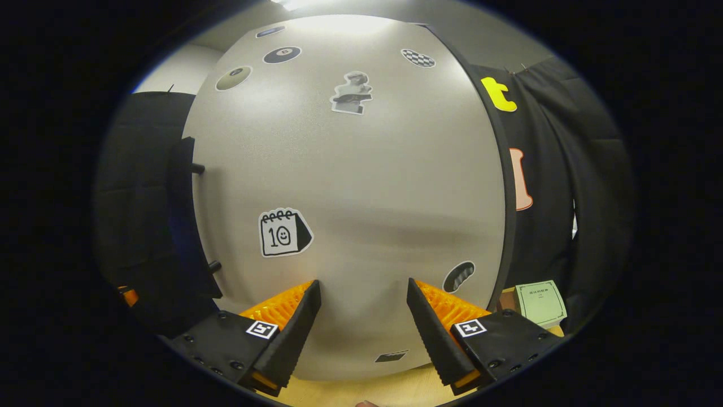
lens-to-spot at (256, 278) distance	14 cm
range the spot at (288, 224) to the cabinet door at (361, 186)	7 cm
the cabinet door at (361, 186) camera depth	15 cm
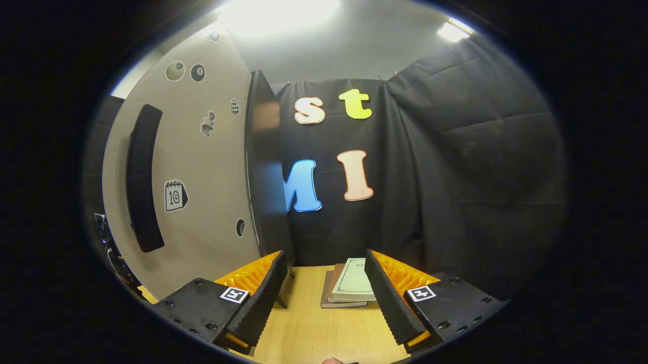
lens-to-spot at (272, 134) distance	58 cm
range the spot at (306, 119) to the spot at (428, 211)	89 cm
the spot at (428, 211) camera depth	67 cm
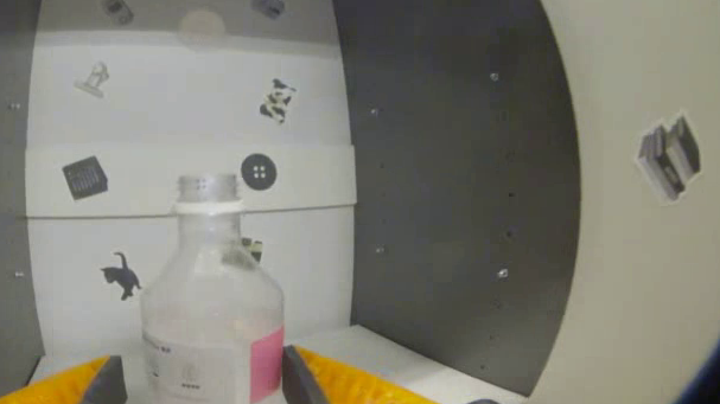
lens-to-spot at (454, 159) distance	32 cm
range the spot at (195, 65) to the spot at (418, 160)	26 cm
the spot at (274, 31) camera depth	40 cm
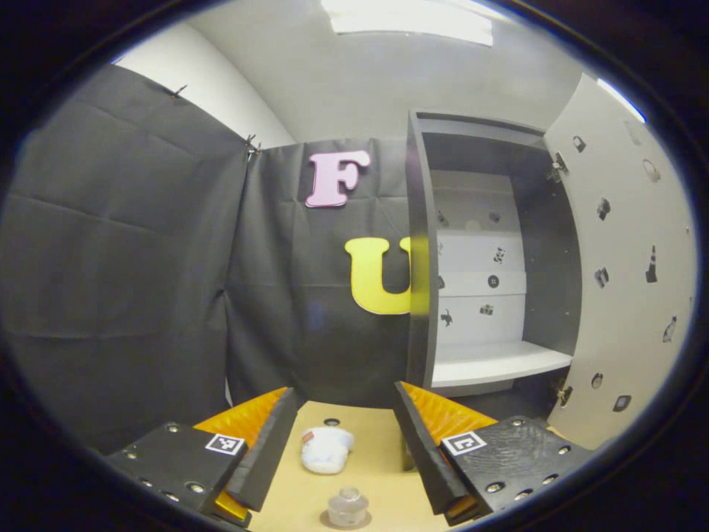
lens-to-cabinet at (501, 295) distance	62 cm
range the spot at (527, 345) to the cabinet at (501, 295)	20 cm
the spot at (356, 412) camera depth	74 cm
